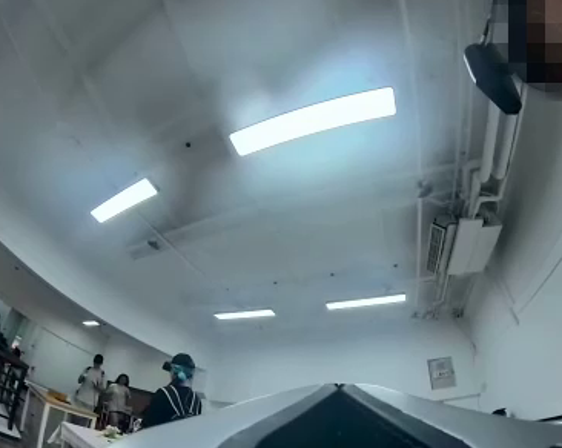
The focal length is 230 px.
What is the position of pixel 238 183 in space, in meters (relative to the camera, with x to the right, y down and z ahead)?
(-0.543, -0.521, 3.085)

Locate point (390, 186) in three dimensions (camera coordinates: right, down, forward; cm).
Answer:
(124.8, -47.9, 251.4)

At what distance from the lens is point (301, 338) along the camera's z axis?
4.631m

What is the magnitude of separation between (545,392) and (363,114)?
10.356ft

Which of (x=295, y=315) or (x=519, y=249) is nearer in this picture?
(x=519, y=249)

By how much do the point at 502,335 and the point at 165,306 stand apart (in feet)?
19.981

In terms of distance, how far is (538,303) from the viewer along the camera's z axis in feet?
4.241

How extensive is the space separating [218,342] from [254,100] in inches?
211.92

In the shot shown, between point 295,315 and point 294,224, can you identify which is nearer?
point 294,224

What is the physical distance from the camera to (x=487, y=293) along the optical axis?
94.69 inches

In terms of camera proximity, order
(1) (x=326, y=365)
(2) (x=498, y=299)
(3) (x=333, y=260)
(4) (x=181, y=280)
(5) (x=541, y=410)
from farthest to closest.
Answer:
1. (4) (x=181, y=280)
2. (1) (x=326, y=365)
3. (3) (x=333, y=260)
4. (2) (x=498, y=299)
5. (5) (x=541, y=410)

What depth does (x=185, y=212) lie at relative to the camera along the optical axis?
356.3 cm

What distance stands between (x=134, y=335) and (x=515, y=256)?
19.887 ft

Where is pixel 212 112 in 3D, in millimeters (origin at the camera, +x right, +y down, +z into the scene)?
(-776, -1222, 2568)

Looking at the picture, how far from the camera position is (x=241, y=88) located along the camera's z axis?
2351 millimetres

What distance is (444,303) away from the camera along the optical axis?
3.398 metres

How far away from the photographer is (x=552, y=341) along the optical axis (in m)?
1.009

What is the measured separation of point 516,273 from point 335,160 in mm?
2525

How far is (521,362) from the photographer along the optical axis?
4.674 feet

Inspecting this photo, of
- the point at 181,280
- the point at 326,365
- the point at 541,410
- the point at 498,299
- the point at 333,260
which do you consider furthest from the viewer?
the point at 181,280

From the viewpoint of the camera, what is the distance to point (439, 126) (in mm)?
2066

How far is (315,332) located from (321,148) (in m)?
3.769

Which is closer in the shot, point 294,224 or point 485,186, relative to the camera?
point 485,186
